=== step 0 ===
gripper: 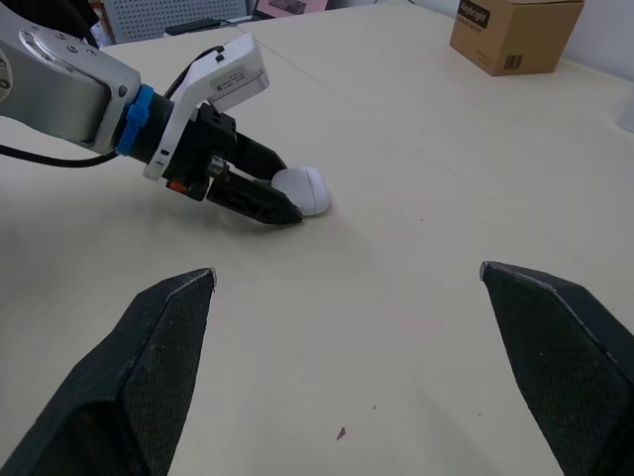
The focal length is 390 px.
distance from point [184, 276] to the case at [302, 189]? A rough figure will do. Approximately 9 inches.
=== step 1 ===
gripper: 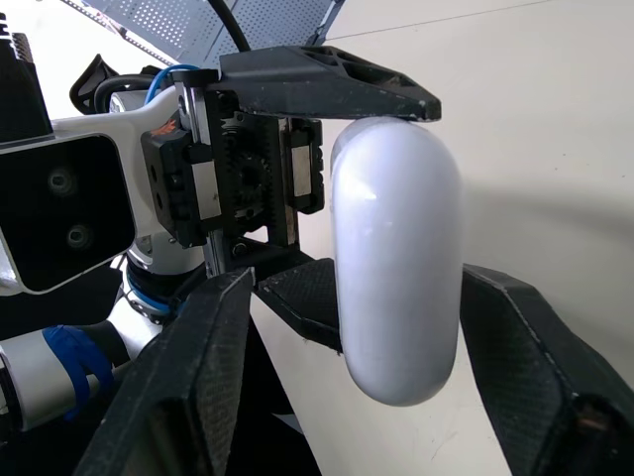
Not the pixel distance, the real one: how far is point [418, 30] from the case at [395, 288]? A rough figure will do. Approximately 17 inches.
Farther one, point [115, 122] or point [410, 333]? Point [115, 122].
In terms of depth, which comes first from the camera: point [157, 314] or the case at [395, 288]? The case at [395, 288].
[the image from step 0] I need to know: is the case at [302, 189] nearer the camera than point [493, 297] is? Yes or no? No.
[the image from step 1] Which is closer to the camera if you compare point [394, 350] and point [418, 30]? Point [394, 350].
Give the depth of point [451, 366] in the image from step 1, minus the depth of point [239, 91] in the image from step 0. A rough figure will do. -7 inches.
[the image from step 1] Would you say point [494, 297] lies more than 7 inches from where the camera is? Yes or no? No.
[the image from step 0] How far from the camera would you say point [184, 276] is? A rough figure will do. Approximately 4 inches.
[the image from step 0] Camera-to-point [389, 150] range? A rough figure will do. Approximately 16 inches.
